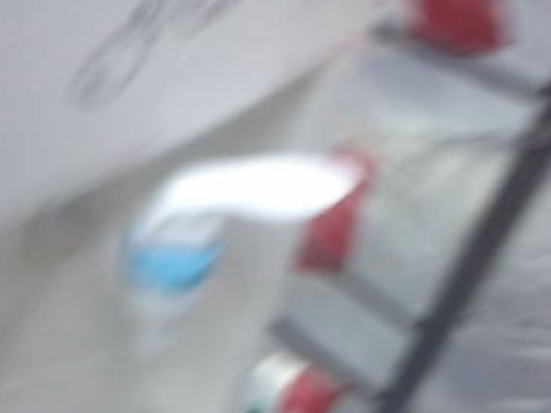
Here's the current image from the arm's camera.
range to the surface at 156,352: 31.8 centimeters
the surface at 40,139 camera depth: 12.4 centimeters
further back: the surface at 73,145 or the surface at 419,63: the surface at 419,63
